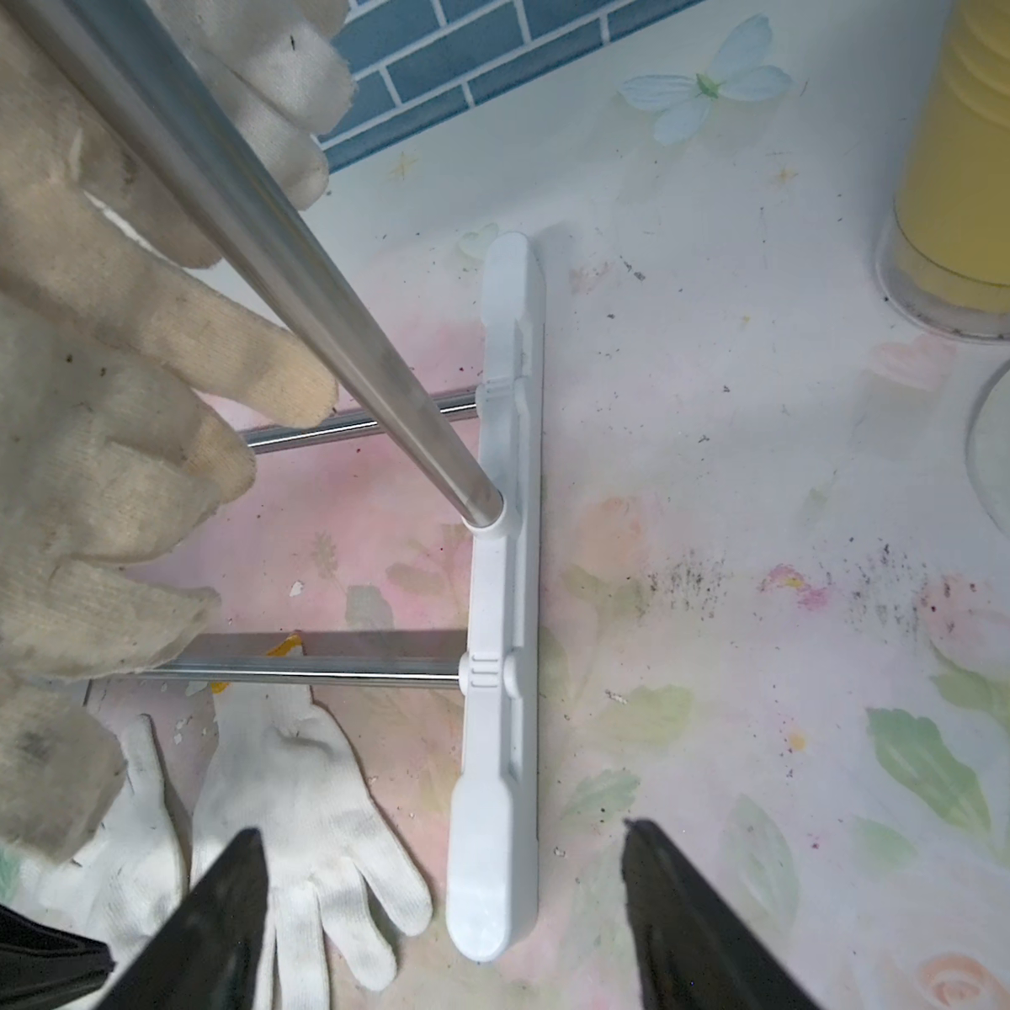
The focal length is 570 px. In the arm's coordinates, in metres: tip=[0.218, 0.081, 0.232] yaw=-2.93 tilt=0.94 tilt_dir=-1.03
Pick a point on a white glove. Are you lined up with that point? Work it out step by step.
White glove: at (284, 784)
Where the gripper would land if it went straight down: (617, 807)
Gap right in the picture: about -0.193 m
Gap up in the picture: about 0.009 m
Picture right, in the arm's axes = (cos(yaw), sin(yaw)) = (cos(-2.93), sin(-2.93)) = (-0.978, -0.210)
Picture up, in the arm's axes = (-sin(yaw), cos(yaw)) = (0.210, -0.978)
Move = gap right * picture right + gap up * picture up = -0.193 * (-0.978, -0.210) + 0.009 * (0.210, -0.978) = (0.191, 0.032) m
Target = tip + move = (0.218, 0.081) + (0.191, 0.032) = (0.409, 0.113) m
Distance to move = sqrt(0.191^2 + 0.032^2) = 0.194 m
Lined up (within 0.02 m)? 0.194 >= 0.02, so no
